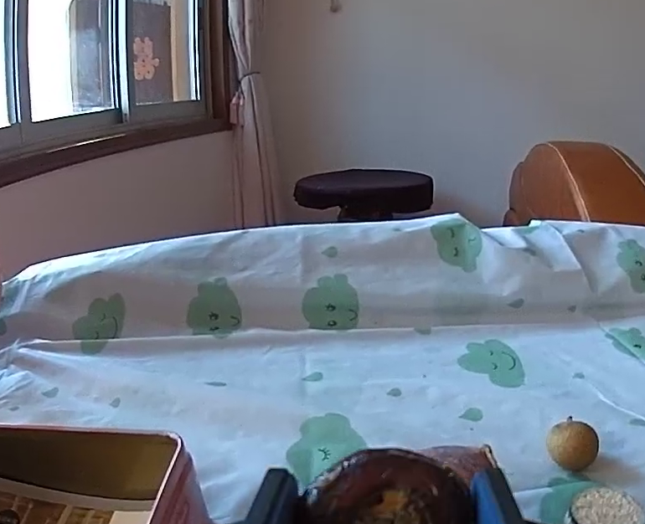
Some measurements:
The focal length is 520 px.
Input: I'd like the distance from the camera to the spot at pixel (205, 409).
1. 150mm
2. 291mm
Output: 2.
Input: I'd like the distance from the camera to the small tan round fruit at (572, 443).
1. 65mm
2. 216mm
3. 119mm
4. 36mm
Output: 2.
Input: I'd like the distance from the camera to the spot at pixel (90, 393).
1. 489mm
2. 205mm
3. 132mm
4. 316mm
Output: 4.
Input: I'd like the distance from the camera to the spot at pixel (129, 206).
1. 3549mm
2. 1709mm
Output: 2.
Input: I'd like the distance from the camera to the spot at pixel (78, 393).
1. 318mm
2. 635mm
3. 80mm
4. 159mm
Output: 1.
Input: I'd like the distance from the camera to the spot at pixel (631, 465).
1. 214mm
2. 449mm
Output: 1.
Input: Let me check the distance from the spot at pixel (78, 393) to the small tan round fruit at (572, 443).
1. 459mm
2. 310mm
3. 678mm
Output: 2.
